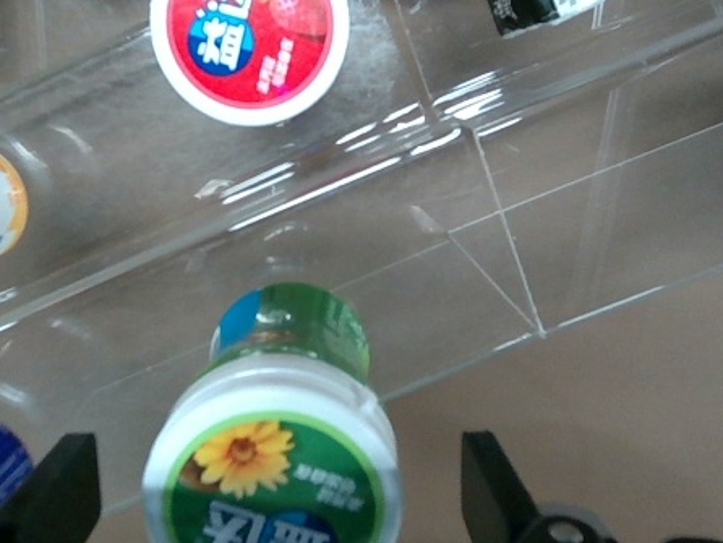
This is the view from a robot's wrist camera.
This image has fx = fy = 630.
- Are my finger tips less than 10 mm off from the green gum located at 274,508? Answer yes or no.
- no
